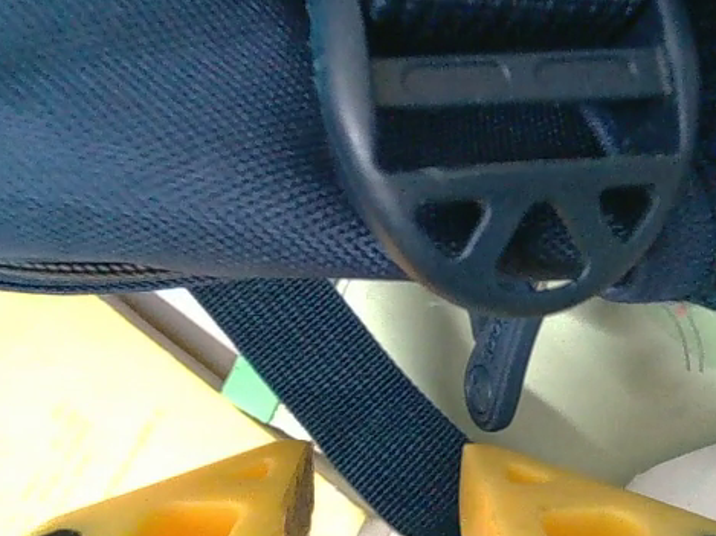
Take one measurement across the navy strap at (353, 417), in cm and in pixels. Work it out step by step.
True size ≈ 1.9 cm
Edges: (320, 447), (402, 374)
Size in the image = sqrt((402 - 320)^2 + (447 - 374)^2) = 110 px
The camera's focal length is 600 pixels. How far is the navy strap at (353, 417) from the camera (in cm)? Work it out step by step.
Depth = focal length * true size / size in the image = 600 * 1.9 / 110 = 10.4 cm
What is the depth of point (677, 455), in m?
0.12
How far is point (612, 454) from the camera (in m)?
0.13
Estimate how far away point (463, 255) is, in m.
0.05
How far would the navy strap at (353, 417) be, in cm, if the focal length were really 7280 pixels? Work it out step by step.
Depth = focal length * true size / size in the image = 7280 * 1.9 / 110 = 125.7 cm
